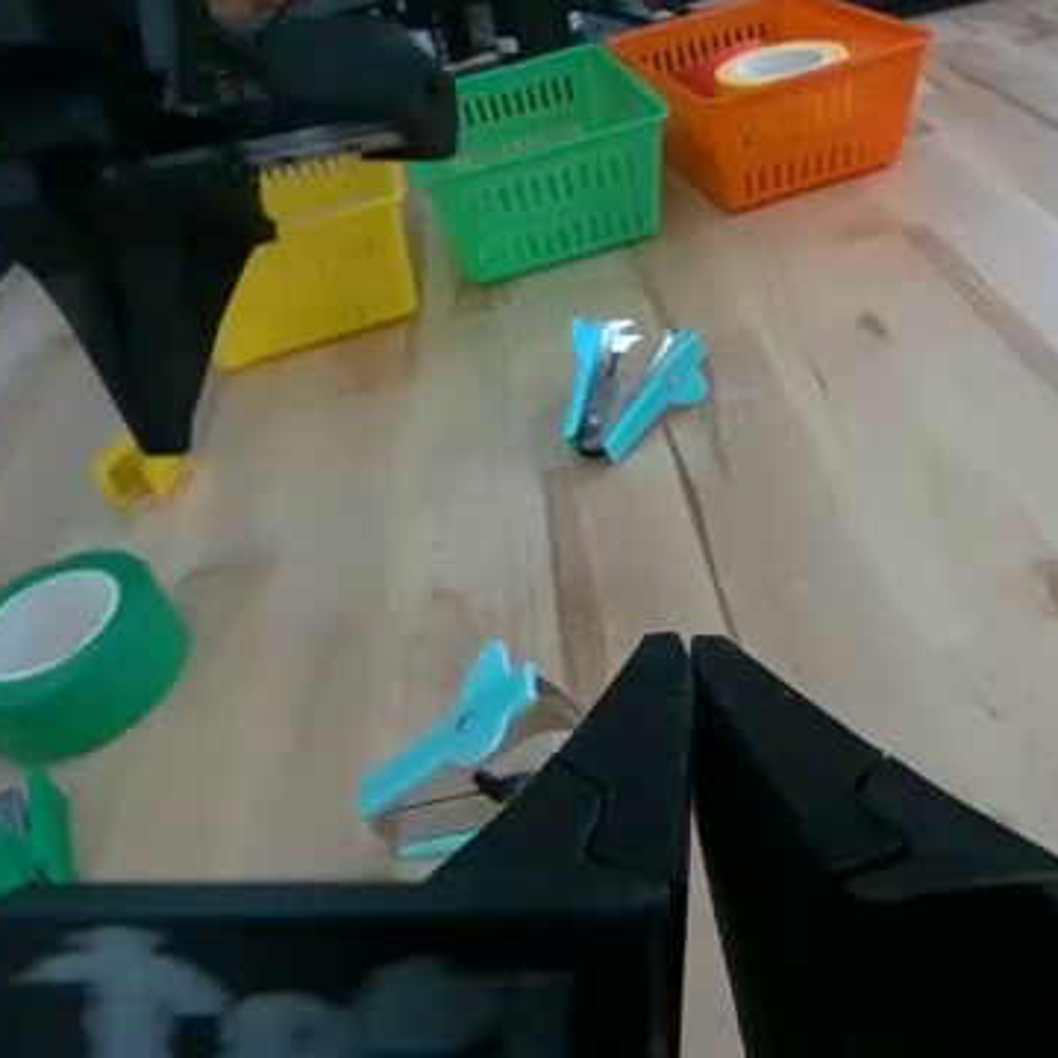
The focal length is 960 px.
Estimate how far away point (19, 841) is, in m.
0.218
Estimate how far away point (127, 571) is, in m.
0.273
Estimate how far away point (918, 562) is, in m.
0.251
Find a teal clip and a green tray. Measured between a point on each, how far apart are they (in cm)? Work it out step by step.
Teal clip: pixel (433, 794), depth ≈ 19.4 cm
Green tray: pixel (545, 192), depth ≈ 40.4 cm
Difference across the image ≈ 19.5 cm
Depth difference = 40.4 − 19.4 = 21.0 cm
Straight-line distance = √(difference across the image² + depth difference²) = √(19.5² + 21.0²) = 28.7 cm
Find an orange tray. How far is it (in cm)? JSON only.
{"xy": [768, 142], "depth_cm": 41.4}
